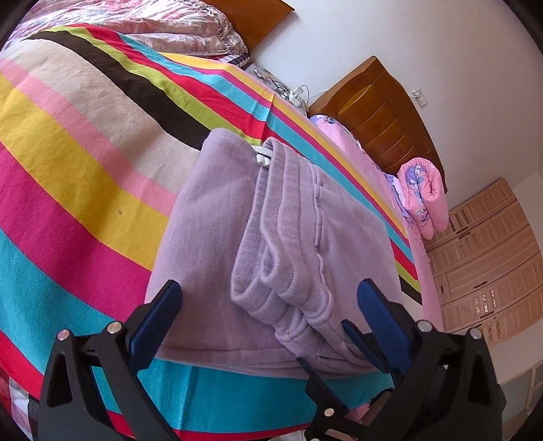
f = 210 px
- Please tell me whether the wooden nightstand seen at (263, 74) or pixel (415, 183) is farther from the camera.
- That's pixel (415, 183).
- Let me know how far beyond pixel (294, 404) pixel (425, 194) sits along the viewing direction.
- Looks like 115.9 centimeters.
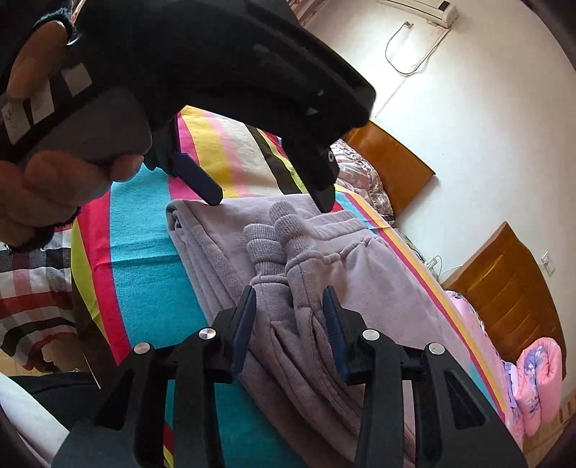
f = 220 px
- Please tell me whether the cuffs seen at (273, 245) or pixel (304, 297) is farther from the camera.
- That's the cuffs seen at (273, 245).
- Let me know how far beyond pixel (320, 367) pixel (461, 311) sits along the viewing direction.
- Looks like 73.7 centimeters.
